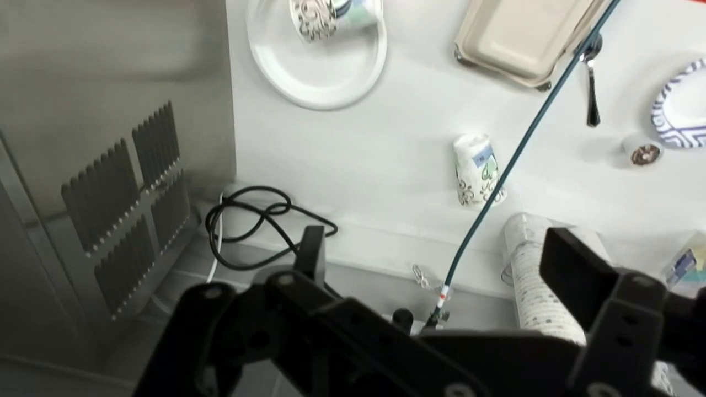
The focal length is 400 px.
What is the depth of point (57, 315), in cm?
43.2
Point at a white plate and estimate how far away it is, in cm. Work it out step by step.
Pixel: (322, 73)
Edges: (250, 43), (380, 72)
Size in the image = sqrt((380 - 250)^2 + (72 - 43)^2) = 133 px
Physical size ≈ 21.6 cm
Distance = focal length * physical size / size in the image = 400 * 21.6 / 133 = 65.0 cm
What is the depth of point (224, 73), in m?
0.688
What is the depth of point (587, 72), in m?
0.627
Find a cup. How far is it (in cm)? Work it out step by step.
Pixel: (324, 18)
Edges: (292, 21), (380, 21)
Size in the image = 380 - 292 = 88 px
Physical size ≈ 13.4 cm
Distance = focal length * physical size / size in the image = 400 * 13.4 / 88 = 60.9 cm
